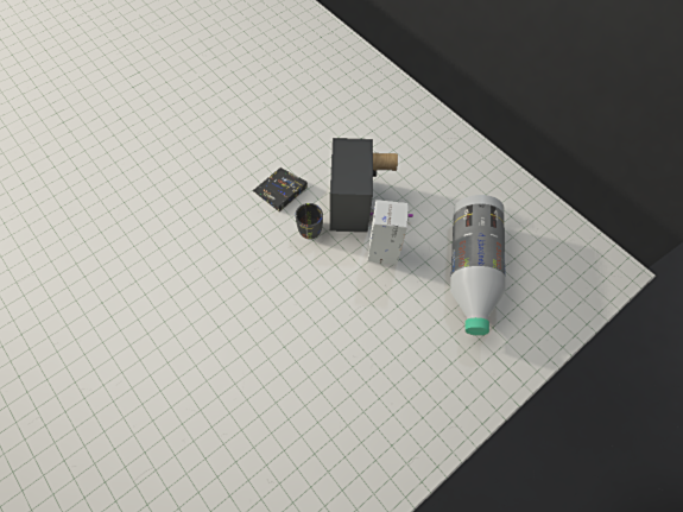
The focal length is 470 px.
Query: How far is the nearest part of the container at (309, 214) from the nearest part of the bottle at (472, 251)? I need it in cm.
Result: 18.5
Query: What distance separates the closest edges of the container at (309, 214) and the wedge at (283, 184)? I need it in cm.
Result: 3.7
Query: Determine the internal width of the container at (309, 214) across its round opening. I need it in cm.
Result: 3.5
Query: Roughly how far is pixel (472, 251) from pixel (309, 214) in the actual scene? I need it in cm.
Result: 23.9
